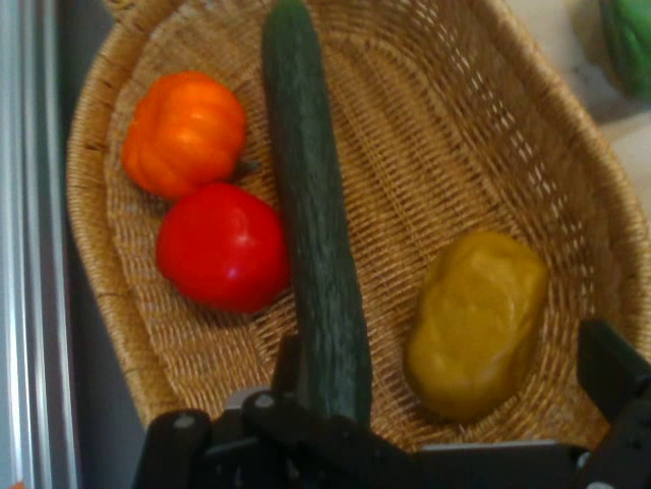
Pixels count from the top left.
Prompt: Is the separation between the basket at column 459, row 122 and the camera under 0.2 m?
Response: Nope.

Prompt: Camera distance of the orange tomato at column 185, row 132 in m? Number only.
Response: 0.347

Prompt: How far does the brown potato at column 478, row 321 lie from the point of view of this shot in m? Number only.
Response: 0.284

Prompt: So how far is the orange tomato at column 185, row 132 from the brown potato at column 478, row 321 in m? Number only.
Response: 0.189

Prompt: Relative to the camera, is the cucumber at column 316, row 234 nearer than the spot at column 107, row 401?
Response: Yep.

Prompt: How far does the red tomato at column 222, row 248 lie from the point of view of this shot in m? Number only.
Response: 0.328

